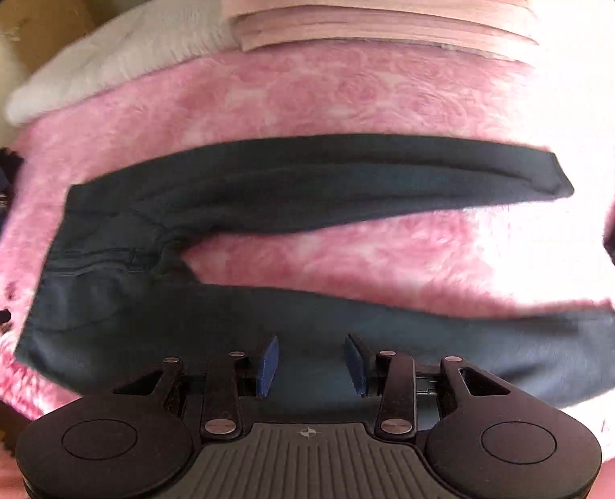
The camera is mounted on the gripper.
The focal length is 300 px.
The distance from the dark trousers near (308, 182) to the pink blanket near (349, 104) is 177 mm.
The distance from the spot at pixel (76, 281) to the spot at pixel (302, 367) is 336 mm.
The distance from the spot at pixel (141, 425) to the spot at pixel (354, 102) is 478 mm.
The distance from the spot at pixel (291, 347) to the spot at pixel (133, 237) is 246 mm.
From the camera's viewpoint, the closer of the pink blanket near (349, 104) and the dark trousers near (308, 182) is the dark trousers.
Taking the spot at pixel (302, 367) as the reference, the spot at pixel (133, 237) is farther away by 85 mm.
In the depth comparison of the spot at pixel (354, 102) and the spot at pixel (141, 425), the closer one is the spot at pixel (141, 425).
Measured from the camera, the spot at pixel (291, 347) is 260 mm away.
